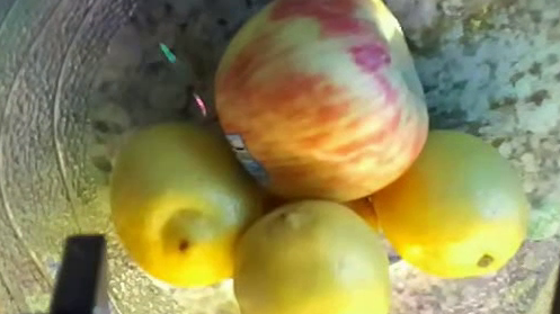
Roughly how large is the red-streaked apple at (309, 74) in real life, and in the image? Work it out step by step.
Actual size: about 7.8 cm
Opposite edges: (260, 11), (393, 181)
Size in the image = sqrt((393 - 260)^2 + (181 - 11)^2) = 216 px
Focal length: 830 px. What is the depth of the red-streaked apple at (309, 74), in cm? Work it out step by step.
Depth = focal length * actual size / size in the image = 830 * 7.8 / 216 = 30.0 cm
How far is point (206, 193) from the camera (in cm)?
31.2
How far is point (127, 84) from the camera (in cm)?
36.6
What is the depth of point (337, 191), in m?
0.302
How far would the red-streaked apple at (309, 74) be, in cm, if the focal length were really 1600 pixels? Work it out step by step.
Depth = focal length * actual size / size in the image = 1600 * 7.8 / 216 = 57.8 cm
